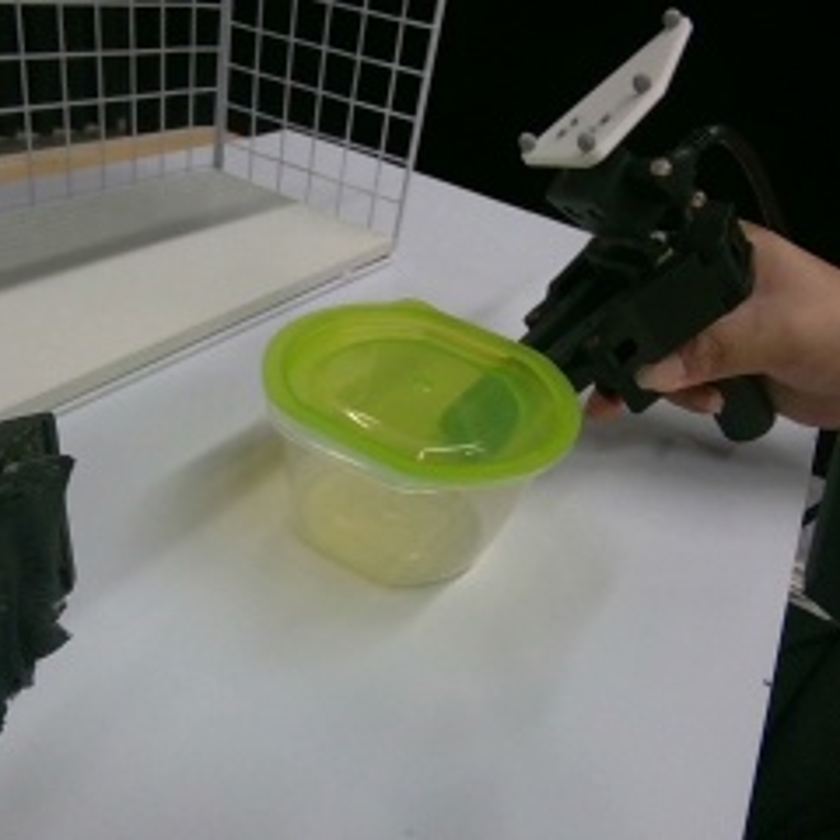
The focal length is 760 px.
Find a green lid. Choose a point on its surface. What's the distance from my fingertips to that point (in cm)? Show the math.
Where the fingertips would meet: at (432, 471), depth ≈ 11.4 cm
Green lid: at (407, 390), depth ≈ 28.0 cm
Forward = object depth − fingertip depth = 28.0 − 11.4 = 16.6 cm
Right of the fingertips ≈ 0.5 cm
Down from the fingertips ≈ -1.9 cm
Total distance = √(forward² + right² + down²) = √(16.6² + 0.5² + (-1.9)²) = 16.7 cm
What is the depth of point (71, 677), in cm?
20.9
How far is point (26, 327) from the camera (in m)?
0.33
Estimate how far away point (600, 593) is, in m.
0.28
